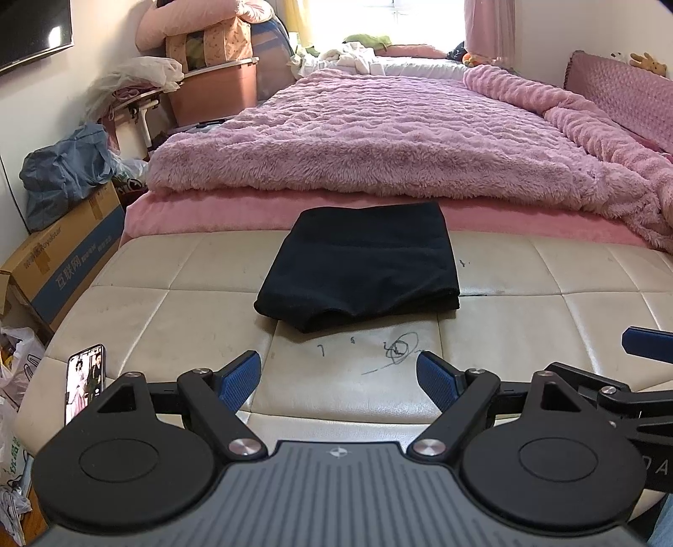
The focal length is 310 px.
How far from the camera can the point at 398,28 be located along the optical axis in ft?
6.40

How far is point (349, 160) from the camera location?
527mm

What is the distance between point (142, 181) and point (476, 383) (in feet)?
5.38

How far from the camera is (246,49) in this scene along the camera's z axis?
1447 millimetres

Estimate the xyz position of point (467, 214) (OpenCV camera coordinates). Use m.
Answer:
(0.233, -0.120, 0.525)

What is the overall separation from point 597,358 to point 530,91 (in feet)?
4.69

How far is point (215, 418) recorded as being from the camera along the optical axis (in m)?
0.07

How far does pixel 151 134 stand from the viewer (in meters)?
1.42

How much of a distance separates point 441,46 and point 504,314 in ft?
8.73

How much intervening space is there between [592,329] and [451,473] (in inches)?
16.54

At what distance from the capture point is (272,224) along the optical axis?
54.8cm

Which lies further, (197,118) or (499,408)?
(197,118)

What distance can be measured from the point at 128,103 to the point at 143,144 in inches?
13.84

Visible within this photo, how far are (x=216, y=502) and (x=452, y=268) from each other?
0.37m

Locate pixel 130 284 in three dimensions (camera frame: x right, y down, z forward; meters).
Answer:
(-0.359, 0.007, 0.453)

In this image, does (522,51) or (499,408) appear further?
(522,51)

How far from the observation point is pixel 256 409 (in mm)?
290

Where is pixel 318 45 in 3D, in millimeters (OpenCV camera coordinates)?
(-156, -1848, 1939)

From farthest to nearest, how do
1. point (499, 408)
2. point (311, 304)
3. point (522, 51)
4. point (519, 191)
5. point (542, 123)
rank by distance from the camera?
point (522, 51), point (542, 123), point (519, 191), point (311, 304), point (499, 408)

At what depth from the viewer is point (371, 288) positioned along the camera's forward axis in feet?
1.20

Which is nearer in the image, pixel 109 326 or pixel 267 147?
pixel 109 326

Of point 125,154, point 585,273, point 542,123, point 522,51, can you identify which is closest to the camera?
point 585,273

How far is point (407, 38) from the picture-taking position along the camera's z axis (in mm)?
1995
